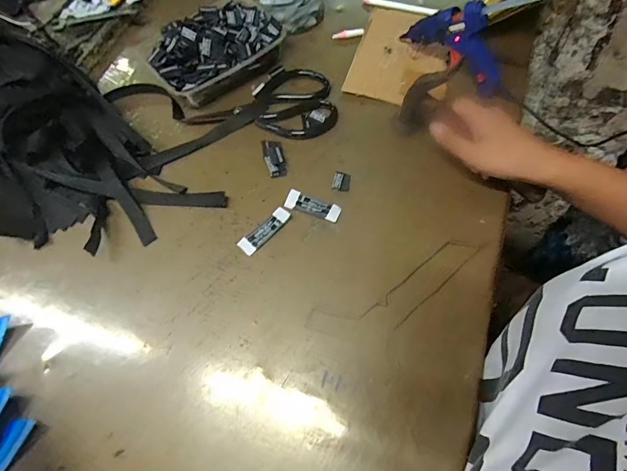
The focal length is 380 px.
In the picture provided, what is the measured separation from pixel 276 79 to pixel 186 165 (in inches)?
6.57

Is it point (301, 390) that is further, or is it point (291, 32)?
point (291, 32)

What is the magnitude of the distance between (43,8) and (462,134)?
2.261 ft

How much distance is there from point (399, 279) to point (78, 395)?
1.058 feet

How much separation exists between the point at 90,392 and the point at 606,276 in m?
0.426

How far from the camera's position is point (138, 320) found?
0.386m

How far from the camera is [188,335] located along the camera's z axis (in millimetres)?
374

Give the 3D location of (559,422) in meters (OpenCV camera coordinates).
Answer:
(0.138, 0.105, 0.208)

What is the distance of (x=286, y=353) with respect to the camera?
14.21 inches

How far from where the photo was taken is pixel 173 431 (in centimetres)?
34.0

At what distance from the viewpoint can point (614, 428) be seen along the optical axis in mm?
171

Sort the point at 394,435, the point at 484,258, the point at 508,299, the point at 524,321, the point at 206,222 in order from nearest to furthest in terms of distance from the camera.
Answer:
the point at 524,321 → the point at 394,435 → the point at 484,258 → the point at 206,222 → the point at 508,299

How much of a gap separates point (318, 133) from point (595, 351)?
0.361 m

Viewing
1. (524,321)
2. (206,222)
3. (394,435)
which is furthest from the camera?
(206,222)

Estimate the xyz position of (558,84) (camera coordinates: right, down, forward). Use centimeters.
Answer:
(34.4, -21.2, 52.4)

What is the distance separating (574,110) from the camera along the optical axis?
54.3 centimetres

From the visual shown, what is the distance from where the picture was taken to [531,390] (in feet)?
0.765

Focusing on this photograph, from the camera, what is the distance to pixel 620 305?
0.210 m

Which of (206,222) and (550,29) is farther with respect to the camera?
(550,29)

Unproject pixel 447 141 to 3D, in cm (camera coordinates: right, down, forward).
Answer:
(14.3, -10.0, 39.9)

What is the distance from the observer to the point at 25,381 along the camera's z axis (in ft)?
1.208

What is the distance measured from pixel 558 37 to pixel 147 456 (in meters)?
0.700

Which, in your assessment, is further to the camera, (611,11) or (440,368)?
(611,11)
